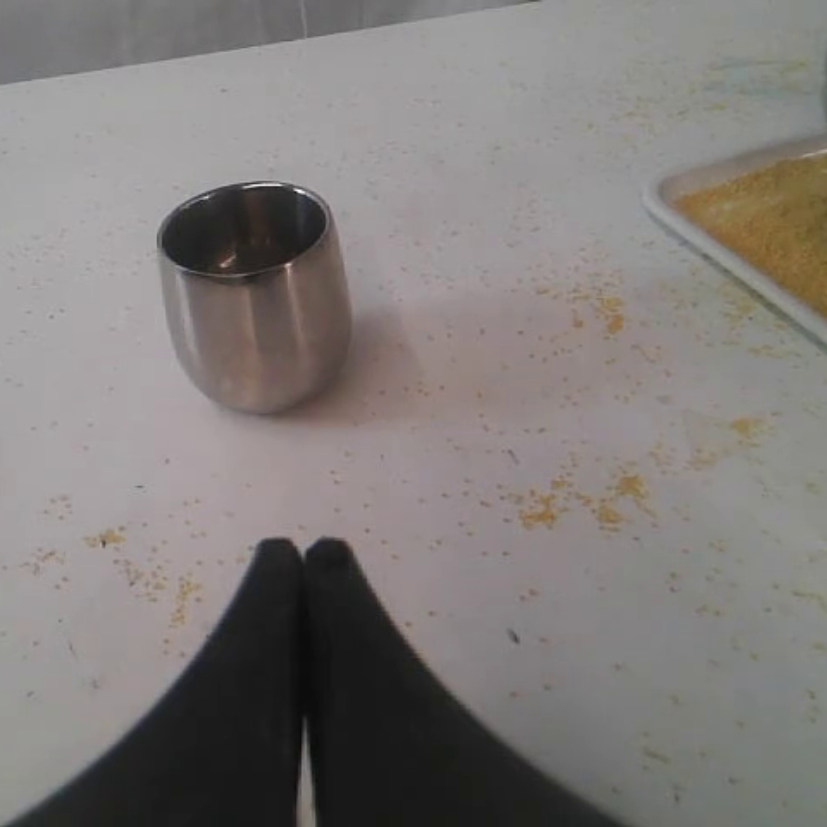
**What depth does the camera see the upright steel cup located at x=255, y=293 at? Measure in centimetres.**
30.4 cm

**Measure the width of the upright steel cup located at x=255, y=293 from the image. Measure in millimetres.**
73 mm

